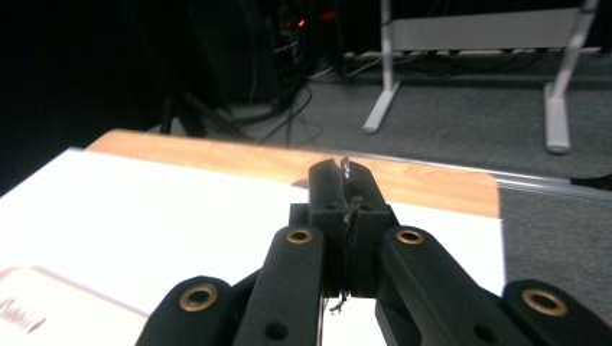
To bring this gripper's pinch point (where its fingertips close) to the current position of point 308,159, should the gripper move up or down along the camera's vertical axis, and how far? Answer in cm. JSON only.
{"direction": "up", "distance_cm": 3.2}

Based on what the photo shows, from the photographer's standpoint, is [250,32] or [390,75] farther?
[390,75]

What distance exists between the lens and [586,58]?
1577 millimetres

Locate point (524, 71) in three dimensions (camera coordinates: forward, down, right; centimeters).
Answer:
(160.5, -53.0, 113.7)

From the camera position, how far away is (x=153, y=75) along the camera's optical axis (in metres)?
1.496

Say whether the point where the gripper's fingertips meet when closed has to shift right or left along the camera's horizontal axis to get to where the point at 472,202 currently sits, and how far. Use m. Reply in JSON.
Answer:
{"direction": "right", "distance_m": 0.199}

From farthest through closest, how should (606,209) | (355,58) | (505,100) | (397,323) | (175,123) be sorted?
(355,58)
(175,123)
(505,100)
(606,209)
(397,323)

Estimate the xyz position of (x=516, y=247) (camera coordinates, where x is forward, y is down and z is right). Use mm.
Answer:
(952, 226, 647)

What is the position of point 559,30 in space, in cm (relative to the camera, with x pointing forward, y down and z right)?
(121.0, -55.6, 99.1)

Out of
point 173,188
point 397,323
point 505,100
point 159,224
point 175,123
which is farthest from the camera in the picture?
point 175,123

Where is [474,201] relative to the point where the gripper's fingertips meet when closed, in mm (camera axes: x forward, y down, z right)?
(274, 26, 201)

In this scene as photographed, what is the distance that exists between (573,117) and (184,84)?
69.21 inches

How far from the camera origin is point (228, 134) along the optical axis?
1683 millimetres

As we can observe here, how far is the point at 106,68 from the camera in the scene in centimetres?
137.7

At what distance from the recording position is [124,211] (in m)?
0.479

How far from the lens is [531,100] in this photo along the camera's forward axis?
1.431 meters

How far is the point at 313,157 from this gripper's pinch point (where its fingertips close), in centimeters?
40.0

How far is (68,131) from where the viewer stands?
52.06 inches

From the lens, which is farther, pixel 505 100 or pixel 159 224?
pixel 505 100

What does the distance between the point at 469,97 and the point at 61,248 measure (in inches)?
65.93

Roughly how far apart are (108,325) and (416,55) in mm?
2082

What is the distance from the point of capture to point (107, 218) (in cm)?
47.3

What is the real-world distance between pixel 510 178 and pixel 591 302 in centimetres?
45.1

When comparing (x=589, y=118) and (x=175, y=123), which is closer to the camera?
(x=589, y=118)

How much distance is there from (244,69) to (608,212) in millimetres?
1523

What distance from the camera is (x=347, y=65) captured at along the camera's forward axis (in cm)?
206.1

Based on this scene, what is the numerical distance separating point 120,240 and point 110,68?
126.8 centimetres
